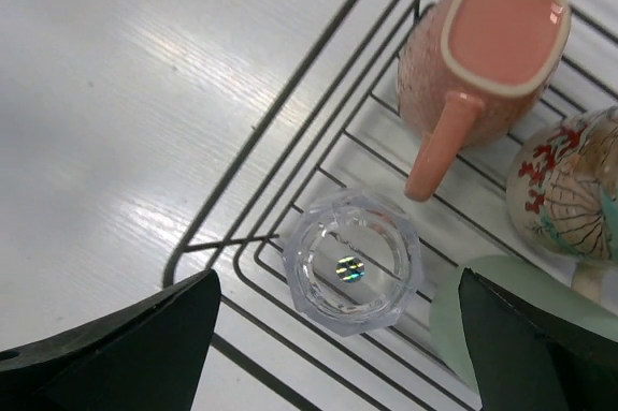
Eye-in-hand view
left/right distance from the fingertips to the pinkish mug near (489, 63)
Roughly is fine. Answer in a sentence. Relative to the jaws, the side-to-side position of the pinkish mug near (489, 63) is 6 cm to the right.
left/right distance from the fingertips to the rack near (303, 399)
Roughly is fine. Answer in a sentence. Relative to the jaws, the side-to-side position of the rack near (303, 399) is 3 cm to the left.
left/right distance from the fingertips to the green tumbler near (449, 319)
Roughly is fine. Answer in a sentence. Relative to the jaws, the side-to-side position of the green tumbler near (449, 319) is 6 cm to the right.
left/right distance from the fingertips to the cream patterned mug near (602, 193)
Roughly is fine. Answer in a sentence. Relative to the jaws, the side-to-side position of the cream patterned mug near (602, 193) is 11 cm to the right.
Robot self-check: advance 1.9 cm in gripper direction; still short of the cream patterned mug near (602, 193)? Yes.
Along the direction of approach, how far does the pinkish mug near (489, 63) lie ahead of the tips? Roughly is fine. Answer in a sentence. The forward offset of the pinkish mug near (489, 63) from the gripper's fingertips along the approach axis is 8 cm.
